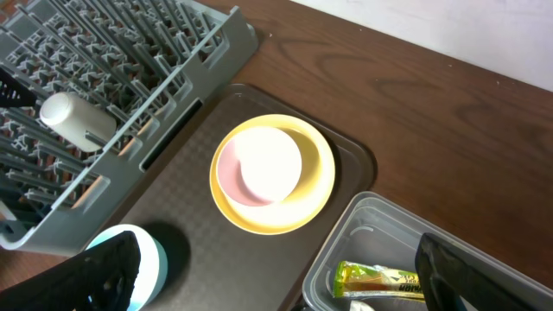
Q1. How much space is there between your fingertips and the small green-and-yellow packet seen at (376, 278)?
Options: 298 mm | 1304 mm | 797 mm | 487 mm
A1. 298 mm

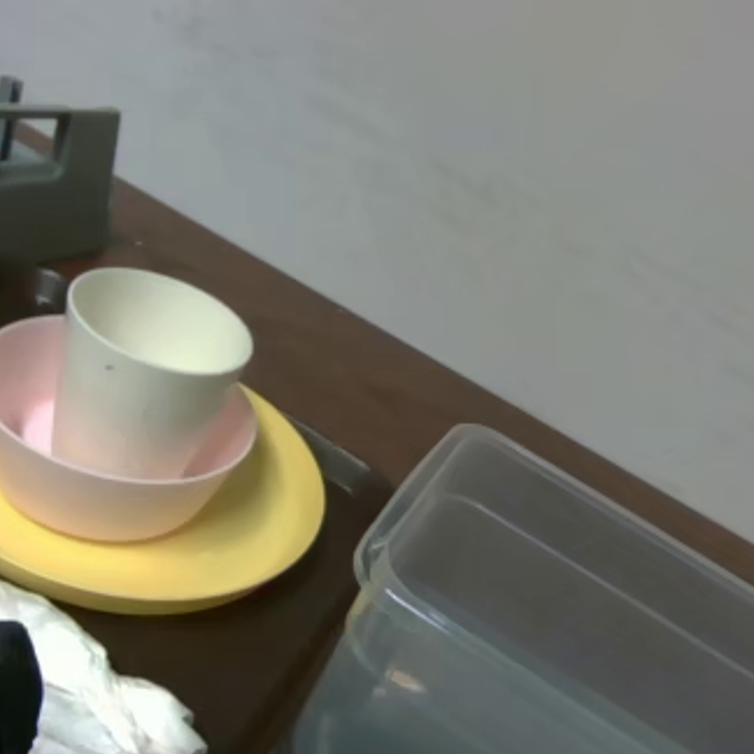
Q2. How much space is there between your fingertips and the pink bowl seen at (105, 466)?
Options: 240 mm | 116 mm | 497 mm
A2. 240 mm

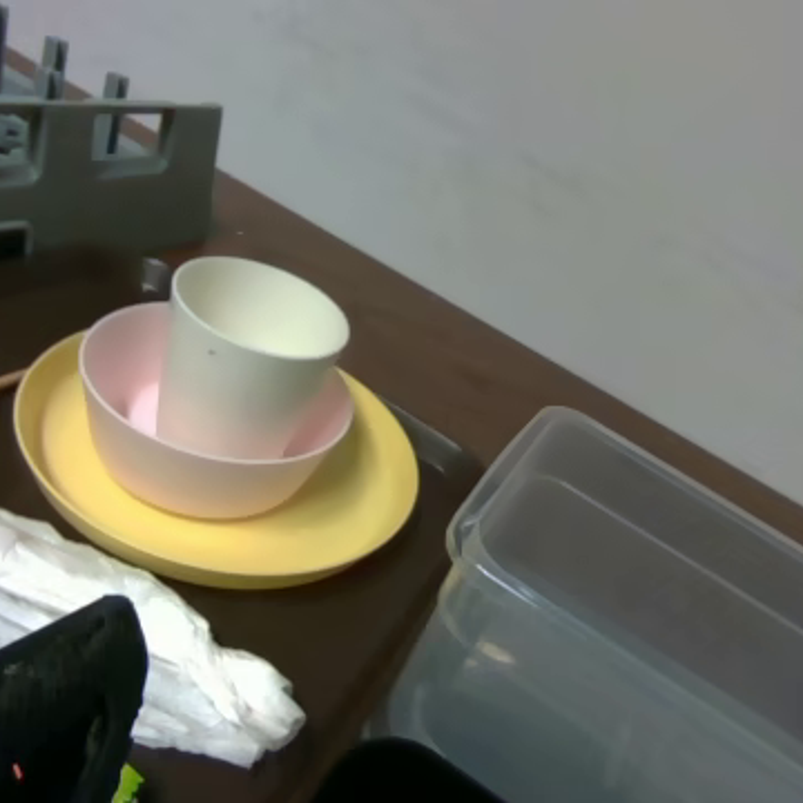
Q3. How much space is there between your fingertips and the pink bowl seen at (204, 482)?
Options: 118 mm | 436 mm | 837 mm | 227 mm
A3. 227 mm

